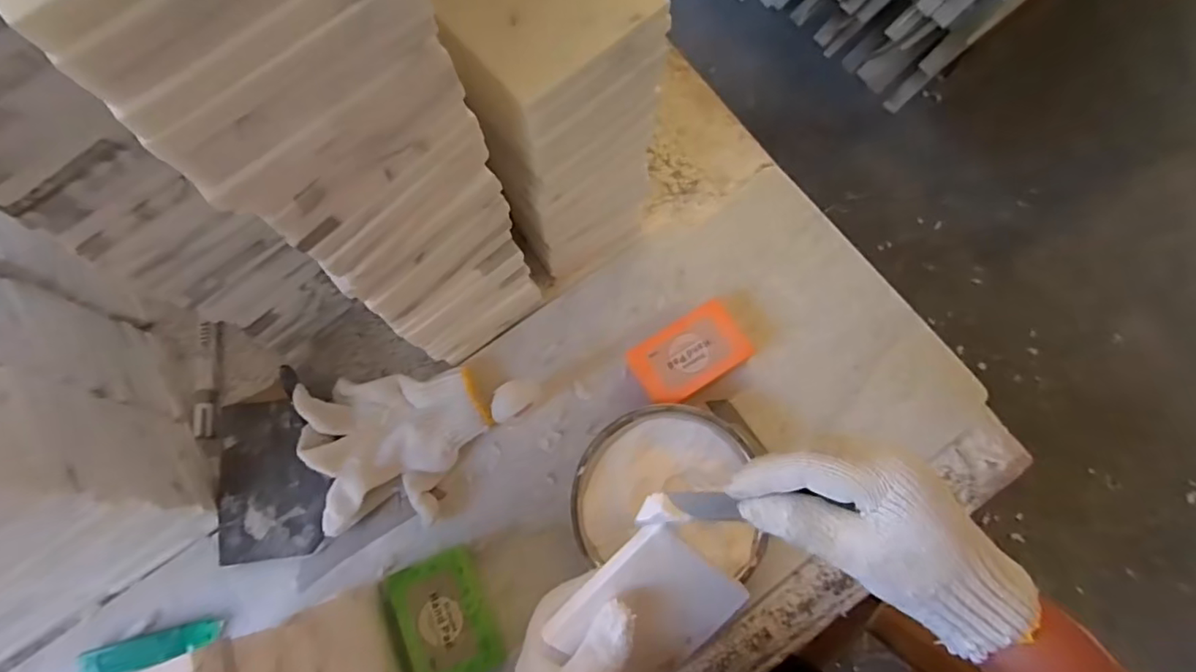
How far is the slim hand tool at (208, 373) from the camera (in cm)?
52.7
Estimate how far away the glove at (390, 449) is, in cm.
48.5
